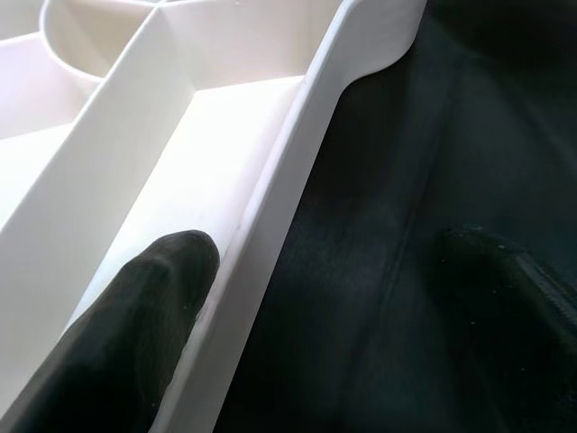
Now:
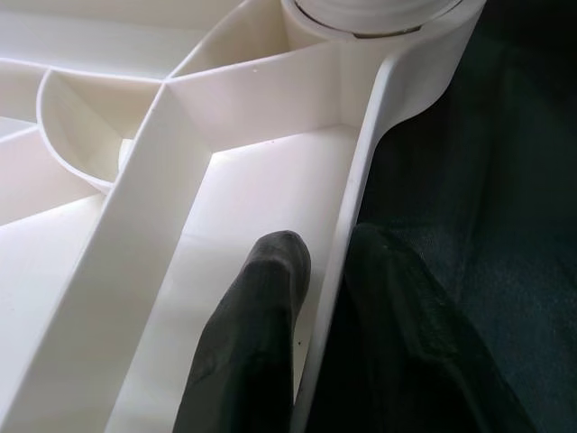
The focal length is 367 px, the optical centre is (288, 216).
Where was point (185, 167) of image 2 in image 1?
[167, 104]
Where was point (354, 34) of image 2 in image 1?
out of view
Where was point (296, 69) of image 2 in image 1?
[273, 22]
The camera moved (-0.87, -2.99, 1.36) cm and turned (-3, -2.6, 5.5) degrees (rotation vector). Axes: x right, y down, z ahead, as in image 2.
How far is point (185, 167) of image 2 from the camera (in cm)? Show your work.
Same point in image 1: (167, 104)
Lens distortion: small
With the camera's turn undone = (167, 104) rotated by (3, 2.6, -5.5) degrees = (172, 96)
Shift in y = 96 − 167 = -71 px
Pixels from centre = 96 − 216 = -120 px
Depth = (focal length × move down − pixels from centre × move ahead) ÷ shift = (367 × (-2.99) − (-120) × 1.36) ÷ (-71) = (-1097.33 − (-163.2)) ÷ (-71) = -934.13 ÷ (-71) = 13.2 cm
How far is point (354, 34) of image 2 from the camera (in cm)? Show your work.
Same point in image 1: out of view, so can't triangulate
Estimated depth ≈ 10.1 cm
